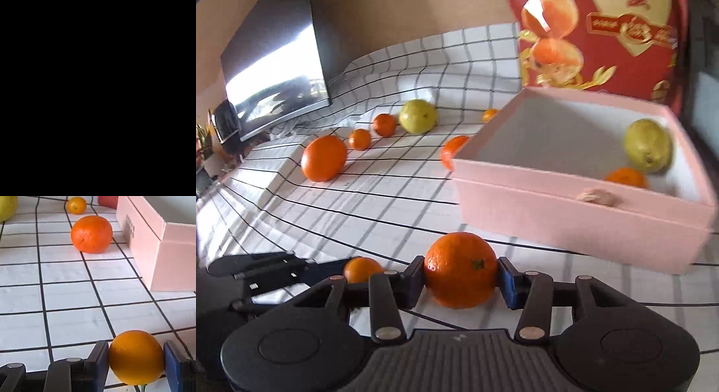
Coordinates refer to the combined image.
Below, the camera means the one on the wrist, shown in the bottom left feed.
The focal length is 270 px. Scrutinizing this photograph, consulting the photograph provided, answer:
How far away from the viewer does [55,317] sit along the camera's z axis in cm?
20.8

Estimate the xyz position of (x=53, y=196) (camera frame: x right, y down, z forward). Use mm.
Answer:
(-76, -157, 414)

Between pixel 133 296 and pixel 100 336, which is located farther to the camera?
pixel 133 296

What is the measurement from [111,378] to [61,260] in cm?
15.4

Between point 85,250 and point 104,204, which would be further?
point 104,204

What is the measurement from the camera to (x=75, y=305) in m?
0.22

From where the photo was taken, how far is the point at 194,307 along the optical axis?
233mm

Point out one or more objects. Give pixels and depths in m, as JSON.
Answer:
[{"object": "tiny kumquat", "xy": [76, 204], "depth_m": 0.393}, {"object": "small smooth orange", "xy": [136, 357], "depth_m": 0.133}]

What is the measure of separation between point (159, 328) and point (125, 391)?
0.07 m

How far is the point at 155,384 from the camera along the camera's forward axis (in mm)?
162

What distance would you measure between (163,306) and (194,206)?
246mm

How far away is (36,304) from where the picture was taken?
220 millimetres

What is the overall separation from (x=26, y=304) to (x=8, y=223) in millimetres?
188

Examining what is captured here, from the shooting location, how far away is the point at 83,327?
0.664 ft

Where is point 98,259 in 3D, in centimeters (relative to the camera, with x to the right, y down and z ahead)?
(0.1, -3.7, 29.1)

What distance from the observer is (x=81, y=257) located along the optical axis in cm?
29.2

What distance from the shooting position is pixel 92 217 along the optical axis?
29.2 centimetres

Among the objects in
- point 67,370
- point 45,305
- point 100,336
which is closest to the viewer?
point 67,370
